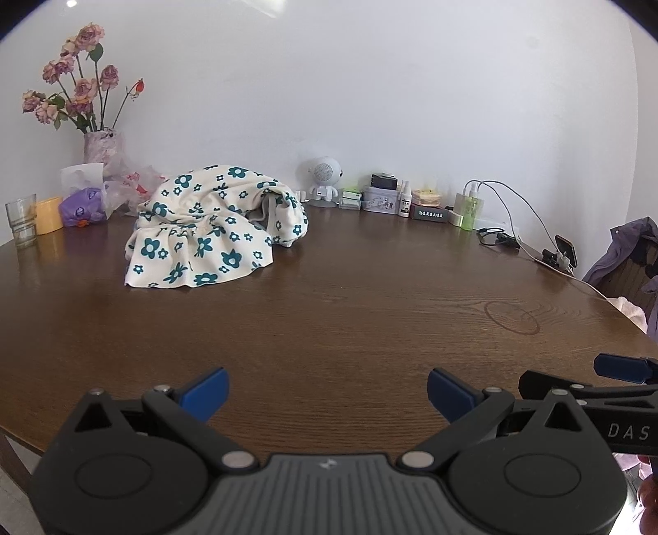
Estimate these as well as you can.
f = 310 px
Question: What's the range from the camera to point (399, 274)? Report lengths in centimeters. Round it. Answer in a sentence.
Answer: The range from the camera to point (399, 274) is 40 centimeters.

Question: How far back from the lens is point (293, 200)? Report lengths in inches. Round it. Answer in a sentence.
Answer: Point (293, 200) is at a depth of 17 inches.

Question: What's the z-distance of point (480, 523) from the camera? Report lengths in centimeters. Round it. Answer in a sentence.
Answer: Seen from the camera, point (480, 523) lies at a depth of 4 centimeters.

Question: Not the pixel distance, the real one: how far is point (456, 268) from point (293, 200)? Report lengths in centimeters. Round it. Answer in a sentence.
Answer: The distance from point (456, 268) to point (293, 200) is 27 centimeters.

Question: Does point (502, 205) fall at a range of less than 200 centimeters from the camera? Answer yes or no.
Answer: yes

